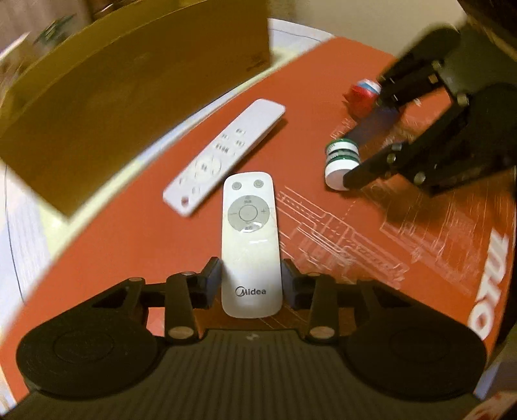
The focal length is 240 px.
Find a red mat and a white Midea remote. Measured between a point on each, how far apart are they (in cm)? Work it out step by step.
Red mat: at (136, 258), depth: about 18.6 cm
White Midea remote: at (249, 242), depth: about 16.5 cm
Difference across the image: about 10.0 cm
Depth difference = 18.6 - 16.5 = 2.1 cm
Straight-line distance = sqrt(difference across the image^2 + depth difference^2) = sqrt(10.0^2 + 2.1^2) = 10.2 cm
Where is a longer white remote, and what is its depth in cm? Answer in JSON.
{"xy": [223, 155], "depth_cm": 21.4}
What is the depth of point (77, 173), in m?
0.187
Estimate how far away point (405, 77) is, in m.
0.133
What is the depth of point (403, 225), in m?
0.180
